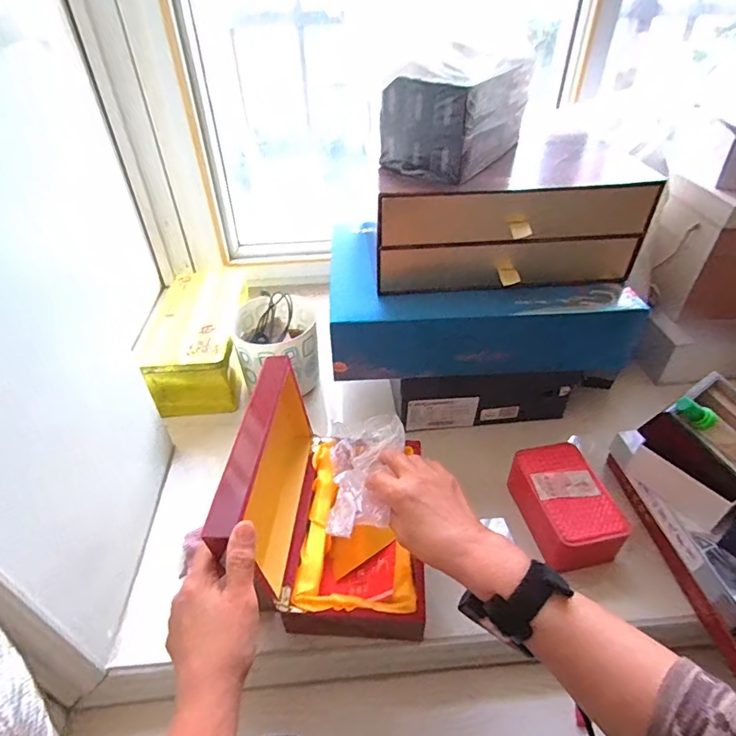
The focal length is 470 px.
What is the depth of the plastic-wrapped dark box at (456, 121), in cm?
54.3
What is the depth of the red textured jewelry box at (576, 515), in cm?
54.1
